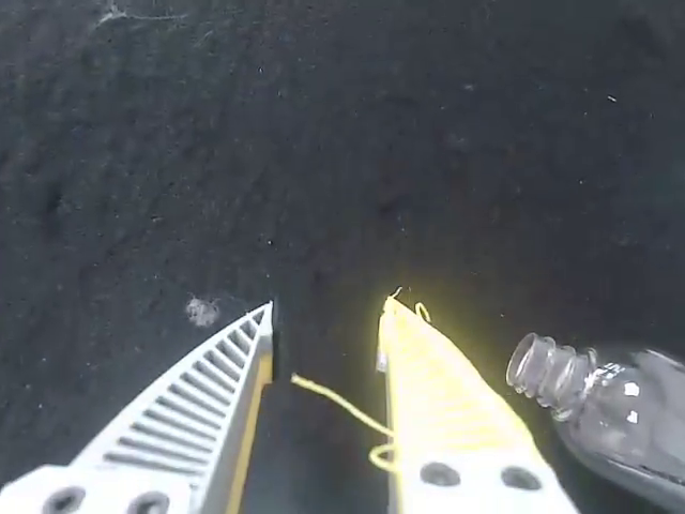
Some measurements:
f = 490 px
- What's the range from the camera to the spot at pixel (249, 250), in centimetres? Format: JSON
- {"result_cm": 17.9}
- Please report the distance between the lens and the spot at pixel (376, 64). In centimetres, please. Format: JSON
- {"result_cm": 21.8}
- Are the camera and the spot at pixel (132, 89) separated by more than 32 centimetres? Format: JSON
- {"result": false}
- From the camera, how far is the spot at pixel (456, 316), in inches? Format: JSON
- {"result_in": 6.8}
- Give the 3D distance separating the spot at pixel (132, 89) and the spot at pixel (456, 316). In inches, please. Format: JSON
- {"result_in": 6.3}
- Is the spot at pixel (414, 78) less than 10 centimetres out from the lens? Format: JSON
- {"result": false}
